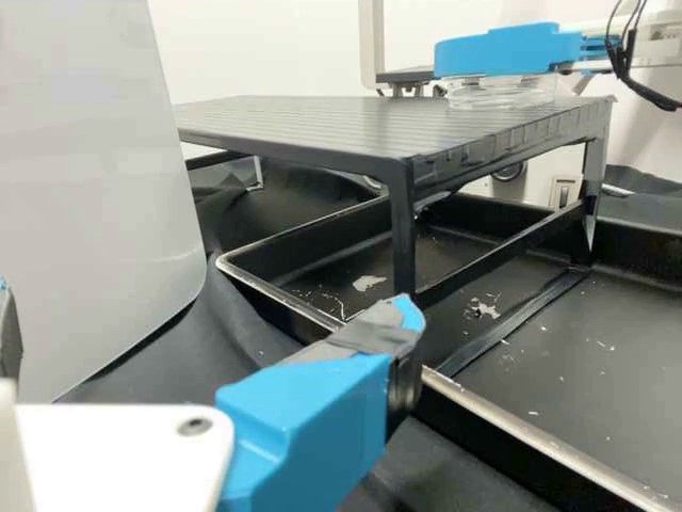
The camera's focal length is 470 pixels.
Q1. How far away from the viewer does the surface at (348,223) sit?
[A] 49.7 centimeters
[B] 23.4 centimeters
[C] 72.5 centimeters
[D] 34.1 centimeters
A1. [A]

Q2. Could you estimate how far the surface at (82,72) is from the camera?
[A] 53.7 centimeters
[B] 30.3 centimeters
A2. [B]

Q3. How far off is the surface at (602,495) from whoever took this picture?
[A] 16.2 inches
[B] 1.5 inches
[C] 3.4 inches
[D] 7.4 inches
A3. [D]

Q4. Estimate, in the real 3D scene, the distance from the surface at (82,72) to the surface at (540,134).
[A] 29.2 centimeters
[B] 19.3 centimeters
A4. [A]

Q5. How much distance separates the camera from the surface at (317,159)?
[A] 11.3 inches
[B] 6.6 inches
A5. [A]

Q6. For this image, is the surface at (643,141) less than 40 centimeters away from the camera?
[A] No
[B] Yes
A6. [A]

